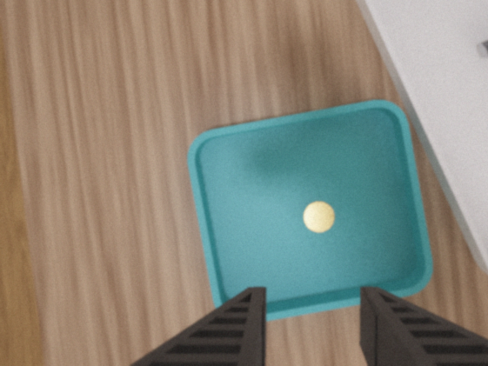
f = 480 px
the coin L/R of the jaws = right
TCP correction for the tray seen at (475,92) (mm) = 139 to the right / 78 up
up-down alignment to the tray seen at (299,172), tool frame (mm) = 18 up
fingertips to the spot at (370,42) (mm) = 60 to the right / 116 up / 238 forward
